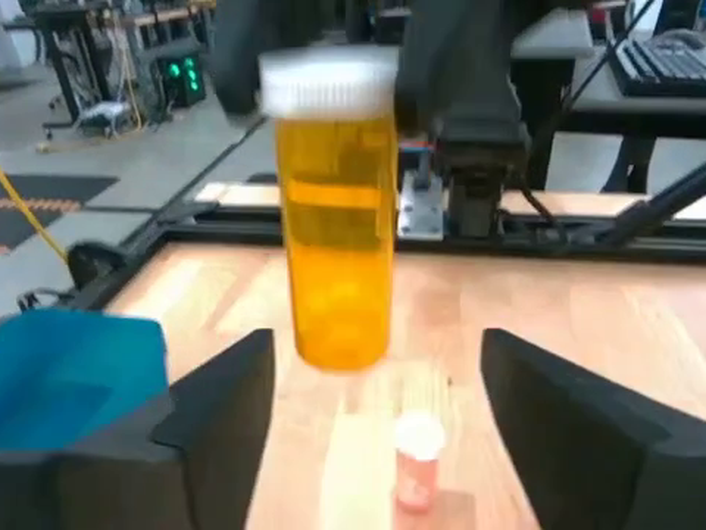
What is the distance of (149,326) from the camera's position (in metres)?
0.339

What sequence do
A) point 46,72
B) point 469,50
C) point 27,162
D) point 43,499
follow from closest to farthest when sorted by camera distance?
point 43,499 → point 469,50 → point 27,162 → point 46,72

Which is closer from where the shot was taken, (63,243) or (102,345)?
(102,345)

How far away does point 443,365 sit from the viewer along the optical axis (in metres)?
0.385

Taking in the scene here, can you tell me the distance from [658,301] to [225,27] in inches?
18.94

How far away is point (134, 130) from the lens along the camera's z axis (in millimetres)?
3917

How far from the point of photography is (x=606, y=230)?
19.43 inches

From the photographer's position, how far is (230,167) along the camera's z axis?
122.88 inches

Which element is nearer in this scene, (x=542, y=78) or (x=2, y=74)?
(x=542, y=78)

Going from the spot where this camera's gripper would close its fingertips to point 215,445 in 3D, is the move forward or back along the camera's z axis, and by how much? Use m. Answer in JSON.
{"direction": "back", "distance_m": 0.041}

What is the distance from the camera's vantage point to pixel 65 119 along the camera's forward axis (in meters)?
4.079

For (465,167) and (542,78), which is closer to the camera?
(465,167)

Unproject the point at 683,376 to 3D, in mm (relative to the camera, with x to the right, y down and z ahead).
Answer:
(251, 85, 367)

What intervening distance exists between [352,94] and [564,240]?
48.1 centimetres

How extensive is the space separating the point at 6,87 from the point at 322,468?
21.993 ft

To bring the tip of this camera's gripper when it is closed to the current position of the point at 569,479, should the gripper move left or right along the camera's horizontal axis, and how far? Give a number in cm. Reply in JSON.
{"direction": "right", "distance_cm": 2.7}

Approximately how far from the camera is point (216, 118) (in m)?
4.156

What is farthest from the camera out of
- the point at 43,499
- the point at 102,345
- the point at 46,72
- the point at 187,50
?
the point at 46,72

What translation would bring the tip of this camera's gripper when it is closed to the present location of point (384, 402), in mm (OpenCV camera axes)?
(17, 82, 245)

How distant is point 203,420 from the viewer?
65 millimetres

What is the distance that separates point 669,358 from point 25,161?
4091 mm

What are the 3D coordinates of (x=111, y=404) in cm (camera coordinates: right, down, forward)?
(-14.5, 8.3, 27.9)

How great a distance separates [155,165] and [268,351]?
345.6 cm

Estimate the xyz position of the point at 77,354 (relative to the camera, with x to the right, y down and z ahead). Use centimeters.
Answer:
(-21.5, 6.9, 36.1)

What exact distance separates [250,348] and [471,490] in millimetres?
251

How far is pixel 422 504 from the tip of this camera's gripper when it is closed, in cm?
20.8

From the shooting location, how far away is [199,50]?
4584 millimetres
